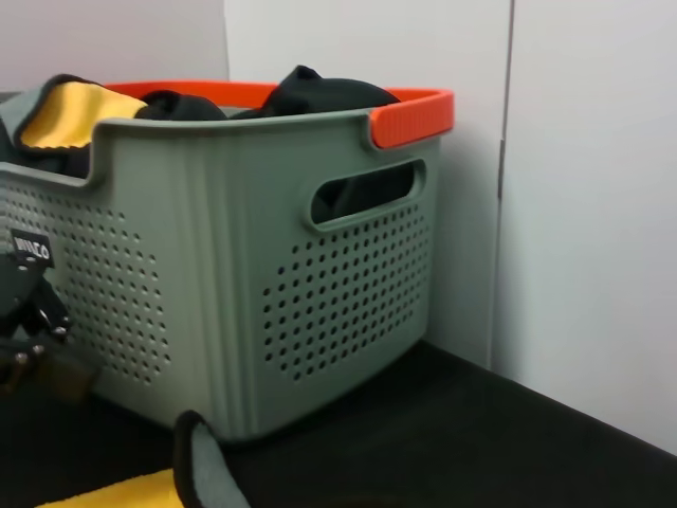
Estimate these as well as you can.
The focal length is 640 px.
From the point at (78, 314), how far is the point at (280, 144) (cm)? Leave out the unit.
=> 19.0
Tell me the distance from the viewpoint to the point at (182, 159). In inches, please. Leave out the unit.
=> 12.9
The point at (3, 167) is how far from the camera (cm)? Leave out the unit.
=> 42.1
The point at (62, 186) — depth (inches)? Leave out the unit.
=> 15.3
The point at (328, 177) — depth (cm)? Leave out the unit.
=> 37.9
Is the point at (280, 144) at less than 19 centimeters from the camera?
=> no
